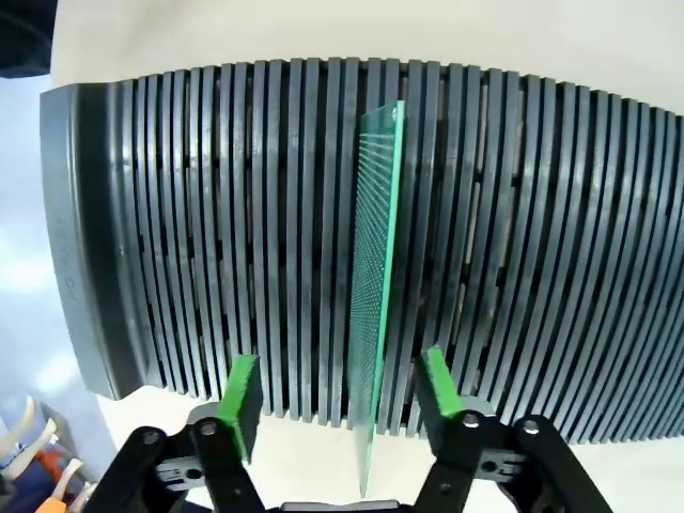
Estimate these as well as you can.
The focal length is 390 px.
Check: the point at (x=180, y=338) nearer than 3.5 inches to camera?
no

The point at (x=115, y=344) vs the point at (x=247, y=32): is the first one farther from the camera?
yes

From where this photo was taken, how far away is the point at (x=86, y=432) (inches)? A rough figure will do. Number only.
69

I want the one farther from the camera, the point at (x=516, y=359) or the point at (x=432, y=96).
point at (x=516, y=359)

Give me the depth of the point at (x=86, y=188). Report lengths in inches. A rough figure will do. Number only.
6

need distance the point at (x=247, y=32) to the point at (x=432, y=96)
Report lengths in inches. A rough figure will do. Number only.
4

